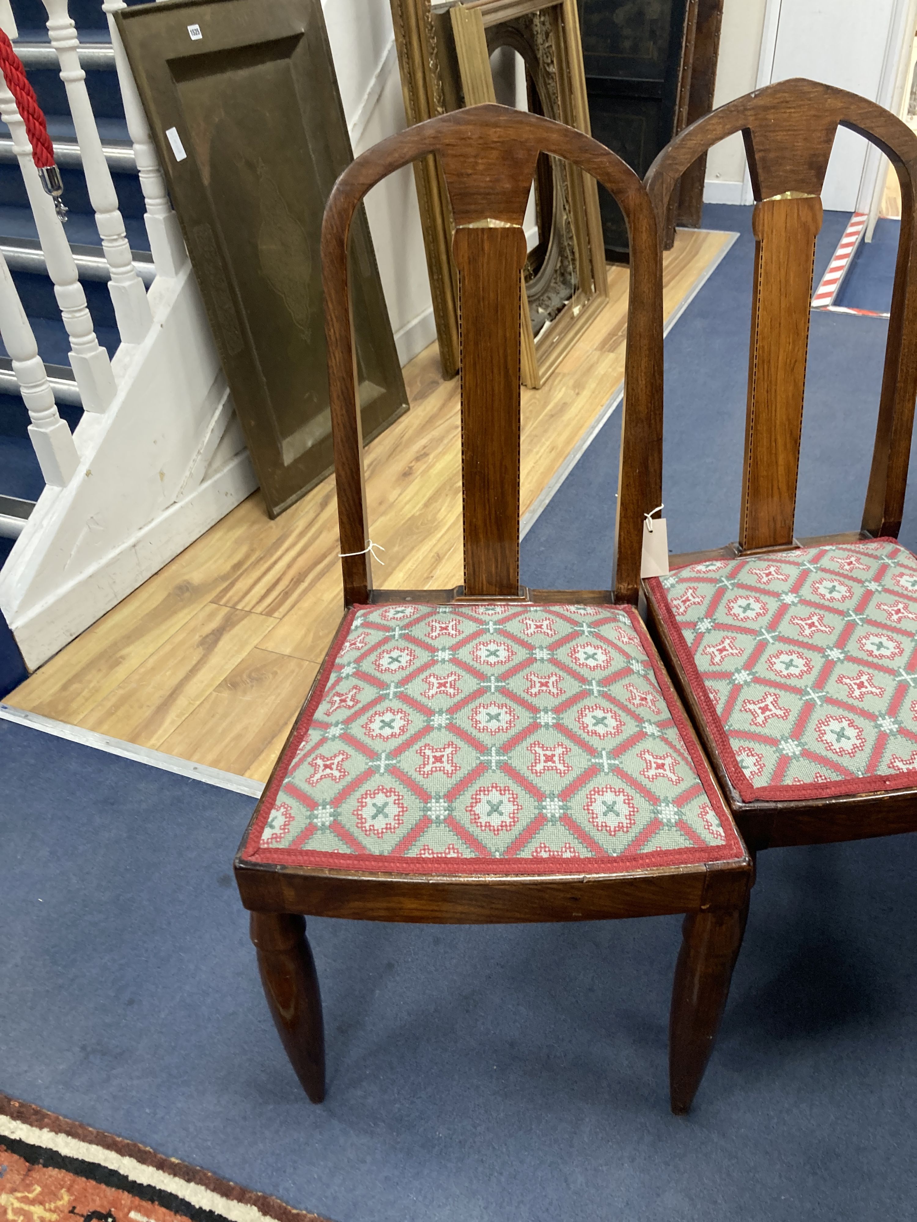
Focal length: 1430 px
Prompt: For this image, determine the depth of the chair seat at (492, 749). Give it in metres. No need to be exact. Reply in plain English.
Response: It's roughly 1.4 m from the lens.

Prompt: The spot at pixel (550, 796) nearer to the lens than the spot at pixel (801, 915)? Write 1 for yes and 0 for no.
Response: 1

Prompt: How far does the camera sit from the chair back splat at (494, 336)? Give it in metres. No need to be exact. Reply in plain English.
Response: 1.5 m, roughly.

